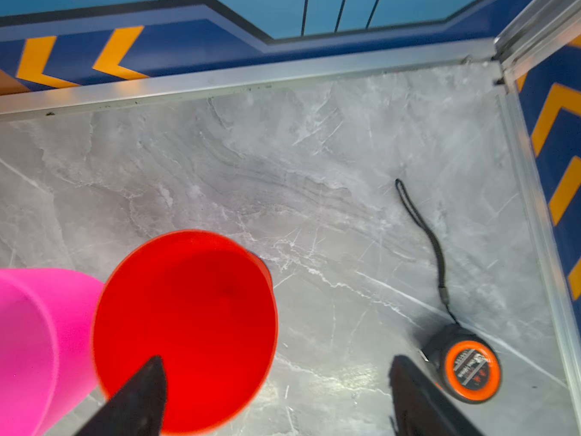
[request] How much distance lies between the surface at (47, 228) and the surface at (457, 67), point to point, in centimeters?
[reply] Looks like 47.8cm.
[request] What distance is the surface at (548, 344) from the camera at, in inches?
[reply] Close to 12.1in.
